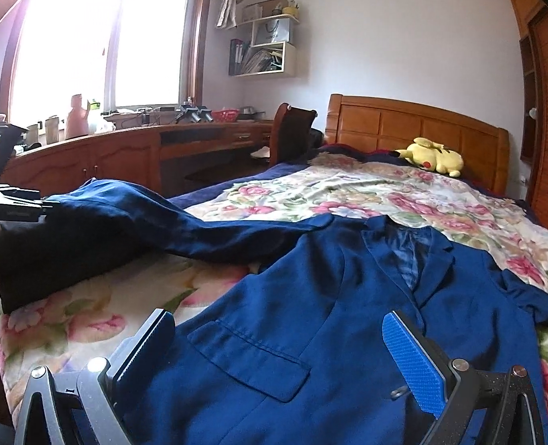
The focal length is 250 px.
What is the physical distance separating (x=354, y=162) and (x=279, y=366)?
1.268 metres

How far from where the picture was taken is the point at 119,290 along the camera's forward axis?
10.72 inches

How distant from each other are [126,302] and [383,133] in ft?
5.310

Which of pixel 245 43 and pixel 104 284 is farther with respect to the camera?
pixel 245 43

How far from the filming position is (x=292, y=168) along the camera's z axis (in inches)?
42.92

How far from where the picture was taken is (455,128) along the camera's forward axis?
117.2 centimetres

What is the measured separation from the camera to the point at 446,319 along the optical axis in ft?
0.757

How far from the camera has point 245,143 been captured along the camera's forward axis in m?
1.560

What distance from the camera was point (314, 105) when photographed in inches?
66.79

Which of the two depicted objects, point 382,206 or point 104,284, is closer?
point 104,284

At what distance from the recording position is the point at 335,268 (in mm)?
316

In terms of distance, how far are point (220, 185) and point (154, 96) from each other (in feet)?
3.604

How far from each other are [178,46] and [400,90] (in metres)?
1.544

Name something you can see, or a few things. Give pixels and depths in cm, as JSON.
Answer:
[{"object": "blue blazer", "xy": [320, 328], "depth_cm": 22.2}, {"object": "floral bedspread", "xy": [360, 195], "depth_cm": 76.7}]

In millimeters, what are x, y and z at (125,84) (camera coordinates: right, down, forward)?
(-897, -857, 1142)

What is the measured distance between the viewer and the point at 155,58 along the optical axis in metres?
1.239

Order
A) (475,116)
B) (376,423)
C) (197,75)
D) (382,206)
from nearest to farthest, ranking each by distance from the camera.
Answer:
(376,423)
(382,206)
(475,116)
(197,75)

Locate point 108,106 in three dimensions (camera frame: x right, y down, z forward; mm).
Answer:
(-950, -686, 1081)
